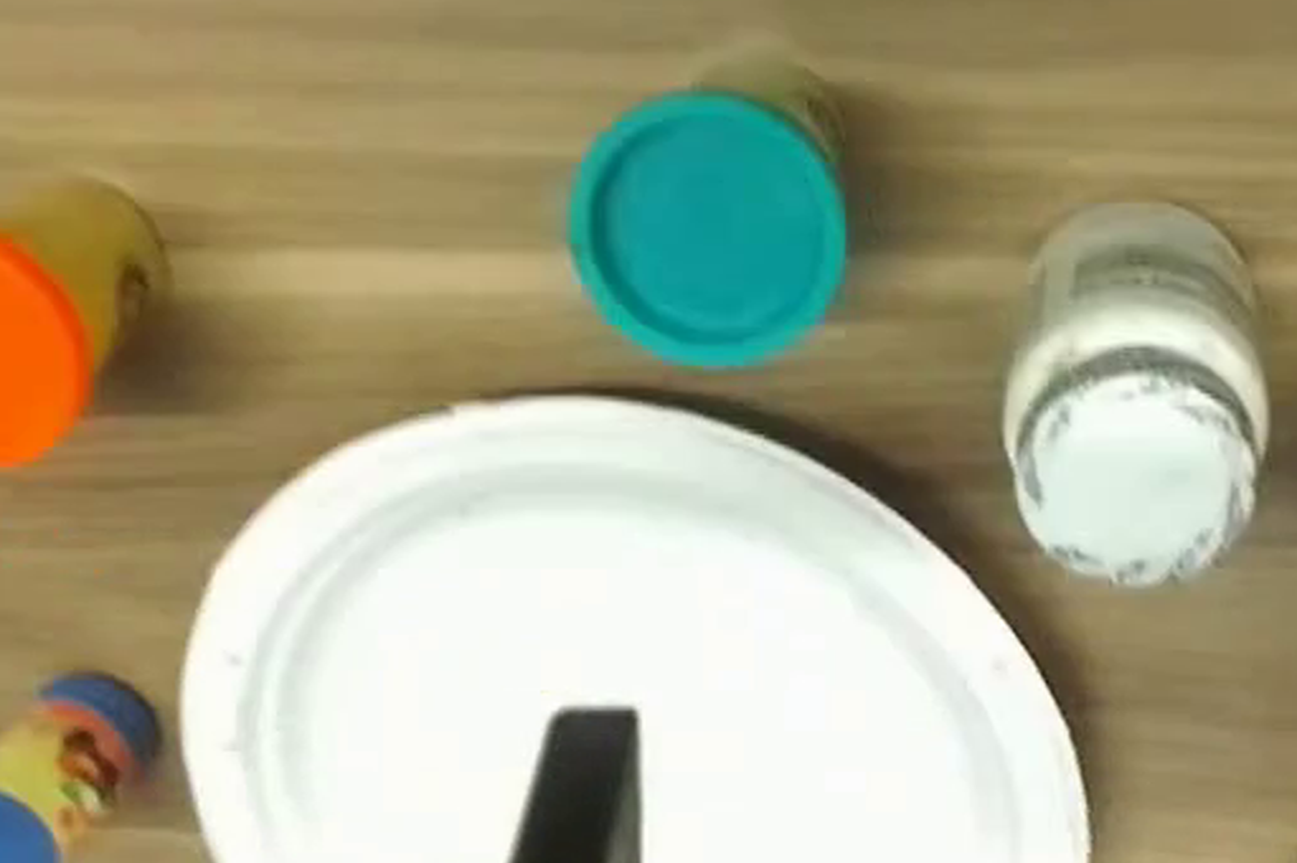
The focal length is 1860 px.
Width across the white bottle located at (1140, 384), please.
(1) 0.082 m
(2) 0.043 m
(2) 0.043 m
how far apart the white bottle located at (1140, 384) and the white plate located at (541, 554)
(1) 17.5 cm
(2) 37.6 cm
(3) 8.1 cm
(1) 17.5 cm
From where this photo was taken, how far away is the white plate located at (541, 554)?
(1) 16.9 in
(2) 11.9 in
(1) 16.9 in
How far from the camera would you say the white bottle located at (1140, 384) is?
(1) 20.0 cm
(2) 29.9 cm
(2) 29.9 cm
